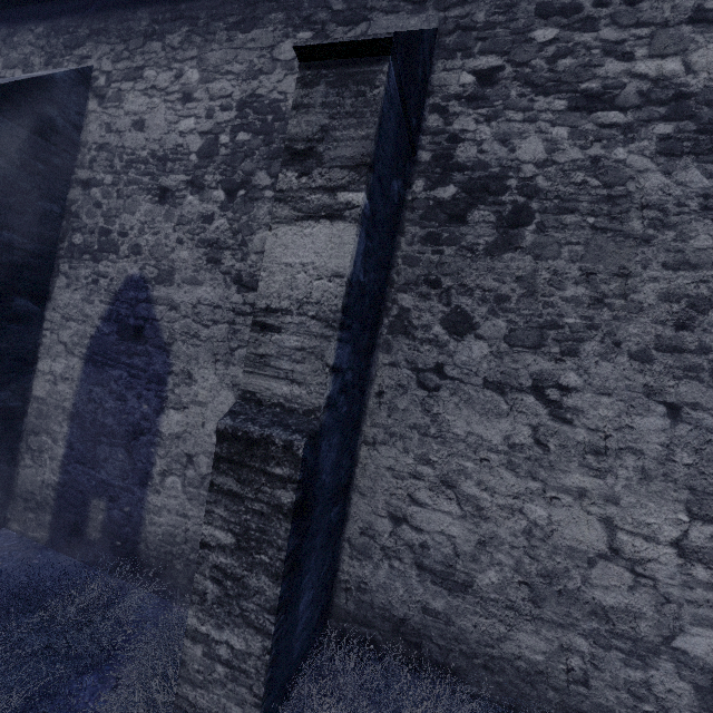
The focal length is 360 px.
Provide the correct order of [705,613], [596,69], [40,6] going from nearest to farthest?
[705,613], [596,69], [40,6]

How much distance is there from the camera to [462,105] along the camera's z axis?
10.4 feet

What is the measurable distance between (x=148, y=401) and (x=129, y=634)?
85.3 inches

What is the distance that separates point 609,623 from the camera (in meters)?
2.64

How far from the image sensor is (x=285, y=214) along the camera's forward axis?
2.38 meters

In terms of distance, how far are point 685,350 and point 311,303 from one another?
2.74m

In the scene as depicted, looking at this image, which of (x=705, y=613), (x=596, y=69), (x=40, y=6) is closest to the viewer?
(x=705, y=613)

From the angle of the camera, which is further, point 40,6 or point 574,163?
point 40,6

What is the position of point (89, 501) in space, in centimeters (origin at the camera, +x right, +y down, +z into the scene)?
(-307, 167, 411)

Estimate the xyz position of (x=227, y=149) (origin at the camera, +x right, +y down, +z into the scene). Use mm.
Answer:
(-1394, -2238, 3861)

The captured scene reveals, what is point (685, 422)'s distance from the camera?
2590mm

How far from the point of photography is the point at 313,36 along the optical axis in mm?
3650

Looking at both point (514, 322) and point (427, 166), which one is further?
point (427, 166)

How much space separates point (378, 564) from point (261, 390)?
77.6 inches

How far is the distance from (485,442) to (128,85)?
5.71 m

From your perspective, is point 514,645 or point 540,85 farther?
point 540,85

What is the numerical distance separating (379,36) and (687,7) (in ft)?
8.49

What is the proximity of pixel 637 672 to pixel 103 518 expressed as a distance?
16.8ft

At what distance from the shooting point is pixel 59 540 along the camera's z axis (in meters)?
4.20

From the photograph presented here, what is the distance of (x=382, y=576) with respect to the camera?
3.13m

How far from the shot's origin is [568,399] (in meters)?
2.81

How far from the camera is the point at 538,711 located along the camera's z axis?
264 cm

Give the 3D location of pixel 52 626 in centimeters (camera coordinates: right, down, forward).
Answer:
(-244, 217, 287)
